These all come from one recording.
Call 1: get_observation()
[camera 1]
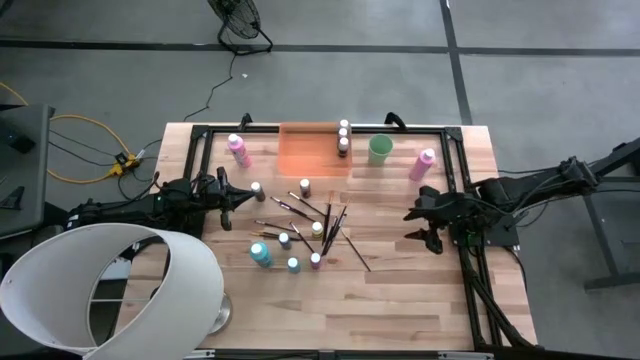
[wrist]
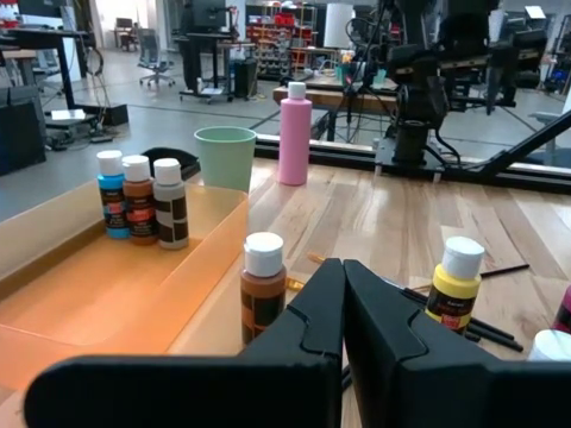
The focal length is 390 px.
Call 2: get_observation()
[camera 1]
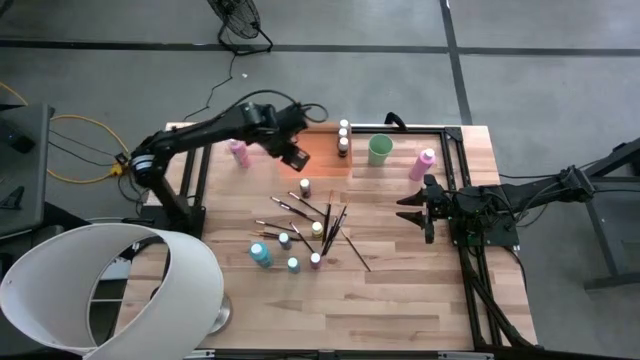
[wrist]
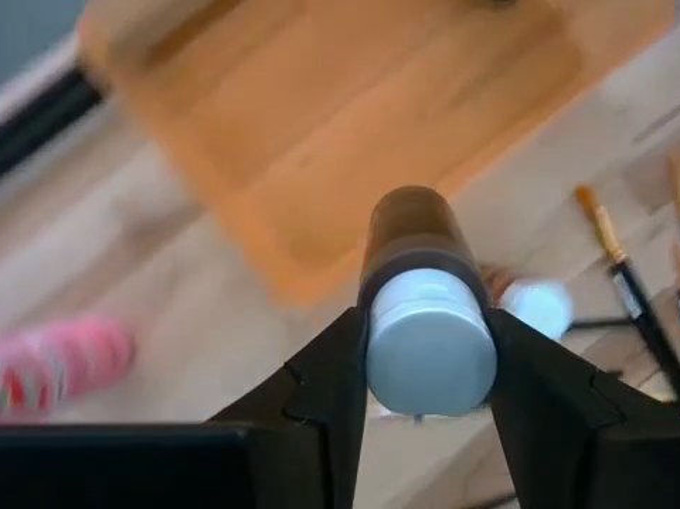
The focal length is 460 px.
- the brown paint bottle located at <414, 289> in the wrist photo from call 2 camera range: 9.1 centimeters
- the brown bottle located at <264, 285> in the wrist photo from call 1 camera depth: 26.7 centimeters
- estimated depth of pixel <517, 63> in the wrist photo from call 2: 28.5 centimeters
